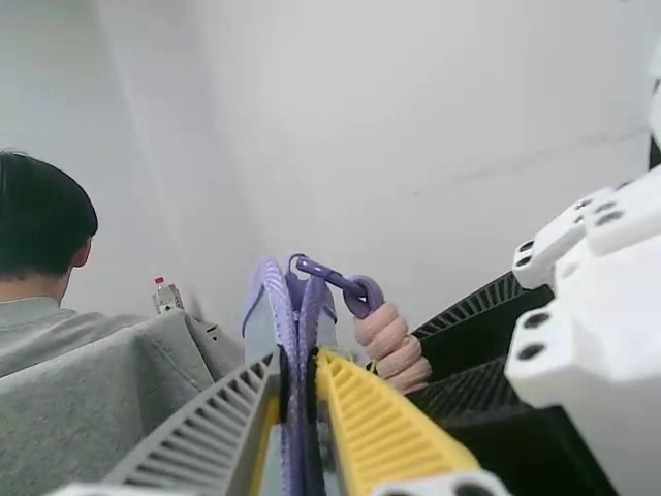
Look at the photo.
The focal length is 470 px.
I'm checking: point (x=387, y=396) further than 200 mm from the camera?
No.
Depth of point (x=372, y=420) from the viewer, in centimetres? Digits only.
9
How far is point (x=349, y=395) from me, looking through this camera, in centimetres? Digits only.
10
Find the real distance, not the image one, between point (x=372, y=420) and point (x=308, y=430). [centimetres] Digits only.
3
